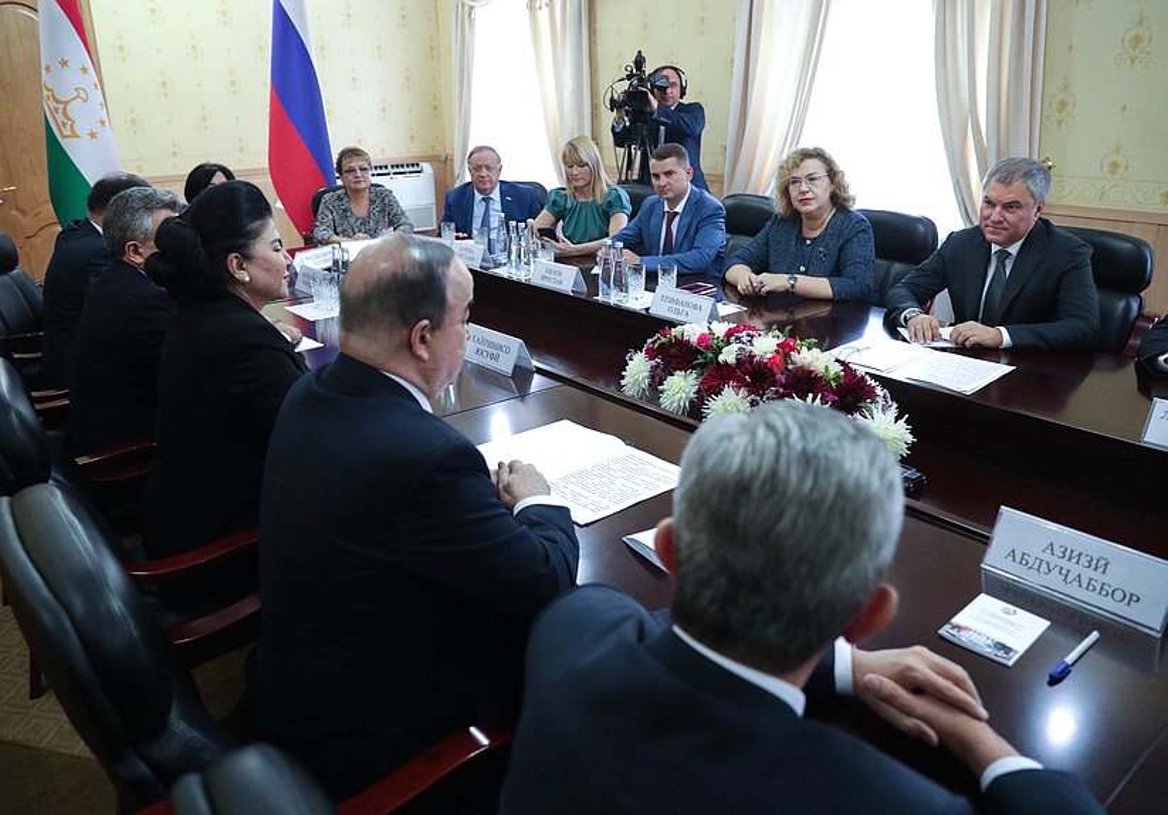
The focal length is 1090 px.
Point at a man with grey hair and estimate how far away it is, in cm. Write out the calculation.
Position in the image: (395, 540)
Opposite edges: (378, 778), (412, 237)
Size in the image = sqrt((412 - 378)^2 + (778 - 237)^2) = 542 px
True size: about 94.8 cm
Depth = focal length * true size / size in the image = 1090 * 94.8 / 542 = 190.6 cm
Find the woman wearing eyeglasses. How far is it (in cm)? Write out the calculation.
Position in the image: (809, 237)
Opposite edges: (796, 293), (826, 152)
Size in the image = sqrt((826 - 796)^2 + (293 - 152)^2) = 144 px
True size: about 51.1 cm
Depth = focal length * true size / size in the image = 1090 * 51.1 / 144 = 386.8 cm
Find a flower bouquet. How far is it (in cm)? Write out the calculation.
Position in the image: (754, 376)
Opposite edges: (629, 354), (896, 405)
Size in the image = sqrt((896 - 629)^2 + (405 - 354)^2) = 272 px
True size: about 61.7 cm
Depth = focal length * true size / size in the image = 1090 * 61.7 / 272 = 247.3 cm
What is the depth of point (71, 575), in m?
1.715
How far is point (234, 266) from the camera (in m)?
2.613
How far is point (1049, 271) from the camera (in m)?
3.277
